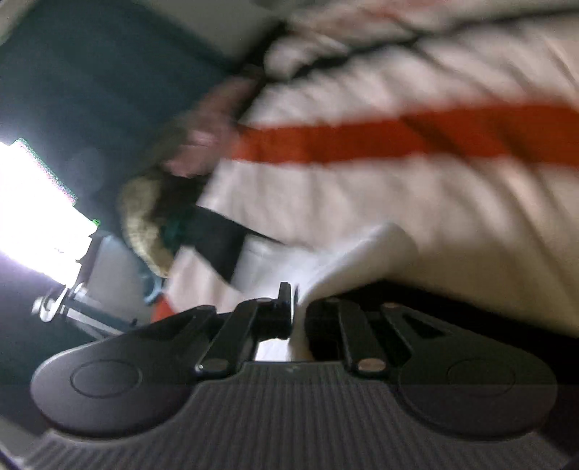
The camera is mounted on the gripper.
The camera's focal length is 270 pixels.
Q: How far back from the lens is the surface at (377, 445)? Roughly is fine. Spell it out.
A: three centimetres
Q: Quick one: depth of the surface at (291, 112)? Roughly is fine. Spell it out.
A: forty-five centimetres
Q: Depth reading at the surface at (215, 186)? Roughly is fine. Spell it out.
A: fifty-four centimetres
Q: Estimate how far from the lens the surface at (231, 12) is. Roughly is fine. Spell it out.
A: one hundred eighteen centimetres
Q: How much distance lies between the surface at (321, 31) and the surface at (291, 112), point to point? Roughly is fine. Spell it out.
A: twenty-six centimetres
